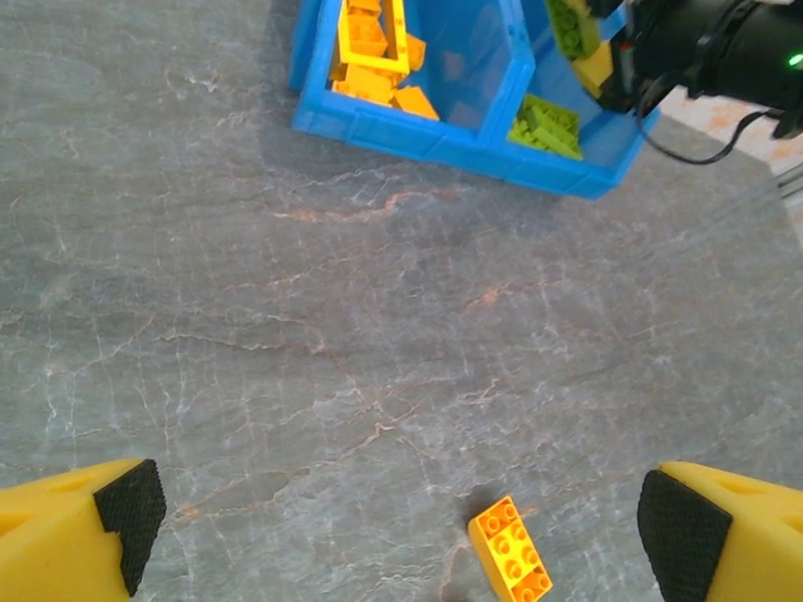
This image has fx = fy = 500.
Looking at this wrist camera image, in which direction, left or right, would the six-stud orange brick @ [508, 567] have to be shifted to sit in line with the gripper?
left
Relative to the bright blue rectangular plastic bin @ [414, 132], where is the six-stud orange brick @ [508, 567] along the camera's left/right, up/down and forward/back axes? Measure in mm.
right 57 millimetres; down 298 millimetres; back 64 millimetres
